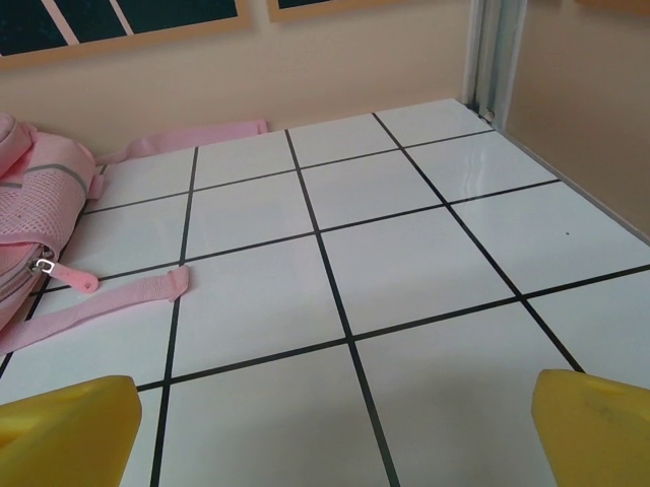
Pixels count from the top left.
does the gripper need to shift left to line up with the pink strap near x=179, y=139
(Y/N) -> Y
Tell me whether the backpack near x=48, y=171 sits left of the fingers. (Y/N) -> Y
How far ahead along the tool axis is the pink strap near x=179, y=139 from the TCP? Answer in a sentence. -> The approach depth from the fingertips to the pink strap near x=179, y=139 is about 39.1 cm.
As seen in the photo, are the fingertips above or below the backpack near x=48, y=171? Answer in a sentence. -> In the photo, the fingertips are below the backpack near x=48, y=171.
